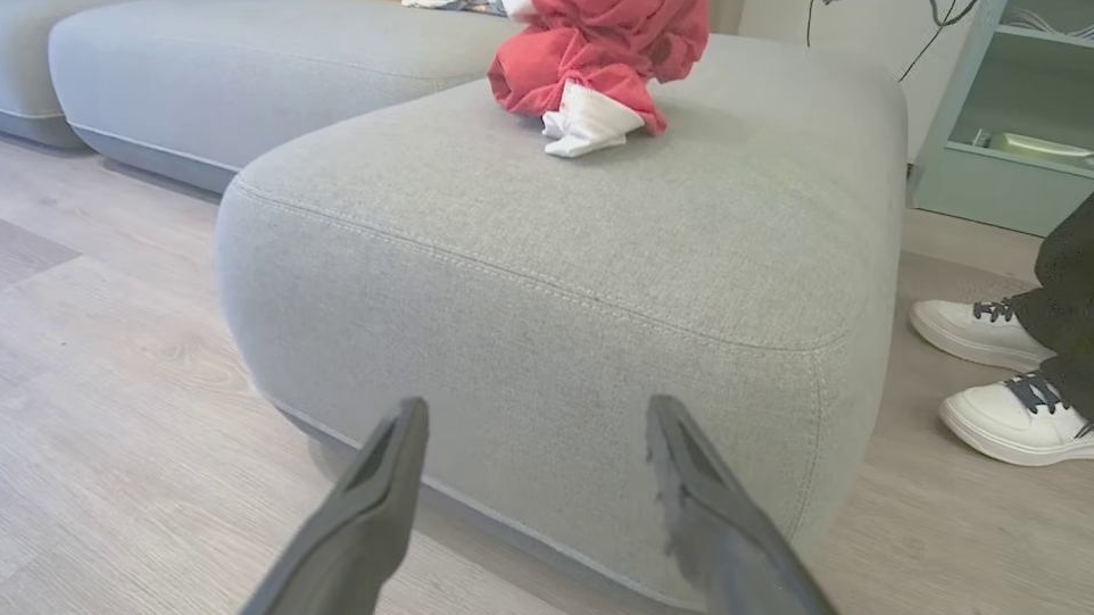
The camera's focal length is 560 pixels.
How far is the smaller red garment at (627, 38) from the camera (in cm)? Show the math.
True size: about 14.7 cm
Opposite edges: (532, 24), (703, 49)
Size in pixels = sqrt((703 - 532)^2 + (49 - 24)^2) = 173 px
Distance = focal length * true size / size in pixels = 560 * 14.7 / 173 = 47.6 cm
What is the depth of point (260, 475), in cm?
63.4
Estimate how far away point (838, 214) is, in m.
0.41
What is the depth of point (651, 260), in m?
0.34
